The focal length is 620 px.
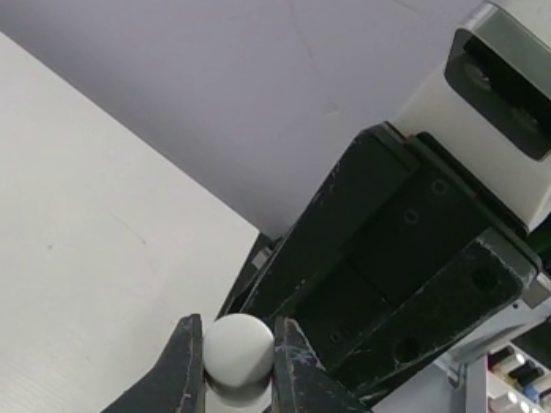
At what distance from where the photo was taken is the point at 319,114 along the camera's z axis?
751 mm

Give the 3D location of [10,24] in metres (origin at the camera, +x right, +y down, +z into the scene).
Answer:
(-0.335, -0.230, 0.787)

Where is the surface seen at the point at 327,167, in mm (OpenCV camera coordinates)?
(64, -47, 785)

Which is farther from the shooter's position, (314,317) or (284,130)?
(284,130)

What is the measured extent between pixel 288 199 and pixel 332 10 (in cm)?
24.7

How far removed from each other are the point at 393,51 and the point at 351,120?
0.308ft

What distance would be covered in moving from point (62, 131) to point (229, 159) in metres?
0.216

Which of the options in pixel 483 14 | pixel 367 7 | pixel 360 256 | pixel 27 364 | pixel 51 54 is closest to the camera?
pixel 483 14

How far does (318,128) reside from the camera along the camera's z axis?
761 millimetres

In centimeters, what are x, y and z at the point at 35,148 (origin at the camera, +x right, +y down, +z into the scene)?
(-25.7, -6.1, 65.8)

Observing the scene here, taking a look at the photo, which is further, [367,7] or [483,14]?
[367,7]

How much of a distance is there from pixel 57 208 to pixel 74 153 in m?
0.087

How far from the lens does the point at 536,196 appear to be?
201 millimetres

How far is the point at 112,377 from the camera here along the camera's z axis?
546 mm

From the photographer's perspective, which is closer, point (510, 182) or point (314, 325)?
point (510, 182)

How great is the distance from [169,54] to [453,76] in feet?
1.990

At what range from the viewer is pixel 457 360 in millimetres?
782

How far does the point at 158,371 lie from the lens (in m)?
0.105

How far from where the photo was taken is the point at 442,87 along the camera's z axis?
0.681ft

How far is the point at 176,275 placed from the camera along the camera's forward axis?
0.666 metres

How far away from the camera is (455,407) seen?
0.761m

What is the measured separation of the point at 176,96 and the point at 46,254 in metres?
0.286

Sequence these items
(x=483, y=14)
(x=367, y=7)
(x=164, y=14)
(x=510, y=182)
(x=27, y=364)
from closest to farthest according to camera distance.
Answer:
(x=483, y=14)
(x=510, y=182)
(x=27, y=364)
(x=367, y=7)
(x=164, y=14)
